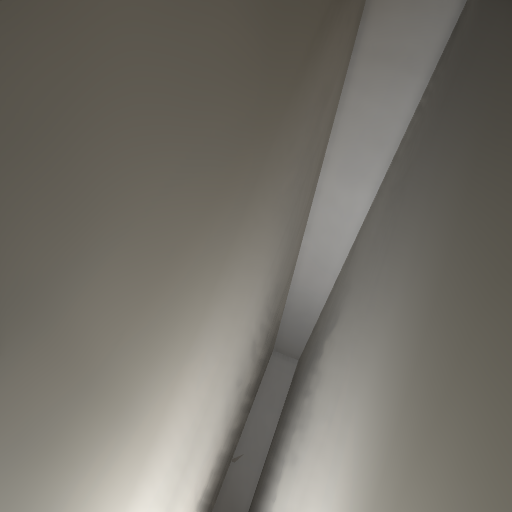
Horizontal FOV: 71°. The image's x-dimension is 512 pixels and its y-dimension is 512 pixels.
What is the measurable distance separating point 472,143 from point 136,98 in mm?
278

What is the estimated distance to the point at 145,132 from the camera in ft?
0.436

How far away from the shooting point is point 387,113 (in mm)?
783

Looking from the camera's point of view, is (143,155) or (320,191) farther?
(320,191)

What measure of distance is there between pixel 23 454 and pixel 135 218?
9.5 centimetres

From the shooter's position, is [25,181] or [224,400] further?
[224,400]

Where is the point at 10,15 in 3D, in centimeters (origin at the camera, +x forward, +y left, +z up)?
(7.4, 5.0, 4.9)

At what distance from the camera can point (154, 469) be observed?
32.4 centimetres

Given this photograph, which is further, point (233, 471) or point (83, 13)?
point (233, 471)

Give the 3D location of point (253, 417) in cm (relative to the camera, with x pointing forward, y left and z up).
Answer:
(193.7, 1.3, -87.0)

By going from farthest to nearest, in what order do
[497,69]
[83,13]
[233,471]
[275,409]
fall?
[275,409], [233,471], [497,69], [83,13]

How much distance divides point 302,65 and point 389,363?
28.1cm

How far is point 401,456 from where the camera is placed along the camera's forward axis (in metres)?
0.214

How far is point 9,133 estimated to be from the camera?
8.2cm

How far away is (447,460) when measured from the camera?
0.536ft

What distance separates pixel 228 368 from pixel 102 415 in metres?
0.395

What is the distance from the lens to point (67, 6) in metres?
0.085

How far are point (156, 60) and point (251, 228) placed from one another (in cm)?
25.0

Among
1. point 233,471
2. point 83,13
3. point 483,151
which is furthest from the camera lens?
point 233,471

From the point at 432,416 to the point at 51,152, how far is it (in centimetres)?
21.1

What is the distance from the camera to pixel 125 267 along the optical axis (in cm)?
15.3

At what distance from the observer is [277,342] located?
79.92 inches

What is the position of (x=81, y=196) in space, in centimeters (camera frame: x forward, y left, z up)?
(11.2, 5.4, 1.9)
